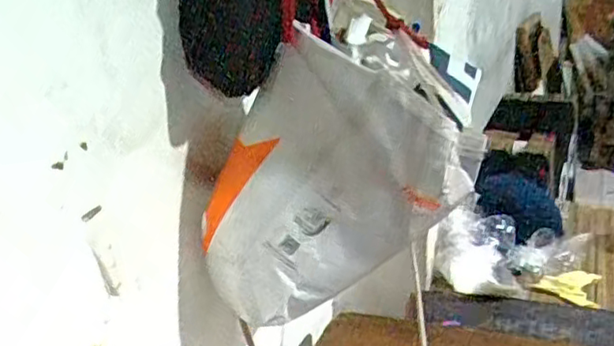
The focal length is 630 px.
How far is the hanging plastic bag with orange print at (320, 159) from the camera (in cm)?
65.6
